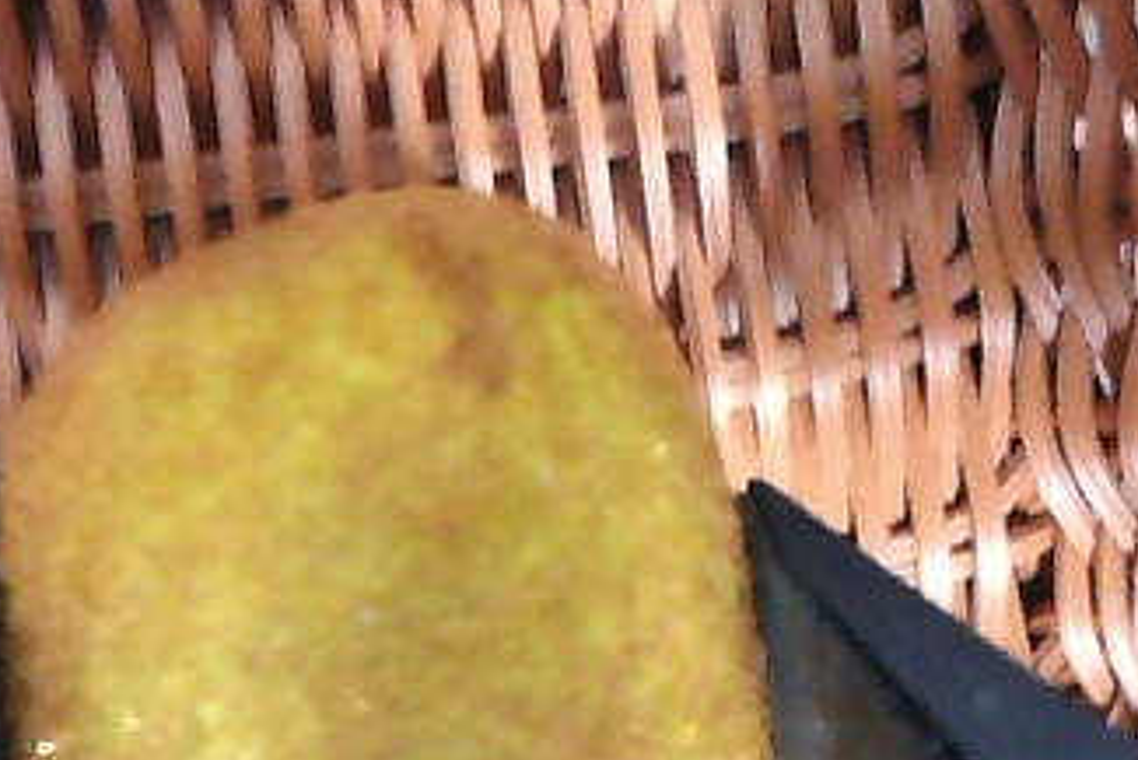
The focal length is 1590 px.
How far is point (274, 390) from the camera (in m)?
0.106
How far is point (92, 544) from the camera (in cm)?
10.3
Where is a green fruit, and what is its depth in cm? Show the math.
Position in the image: (383, 660)
Opposite edges: (8, 623), (742, 579)
Apparent size = √((742 − 8)² + (623 − 579)²) = 735 px
True size ≈ 4.8 cm
Depth = focal length × true size ÷ apparent size = 1590 × 4.8 ÷ 735 = 10.4 cm
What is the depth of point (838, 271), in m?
0.147
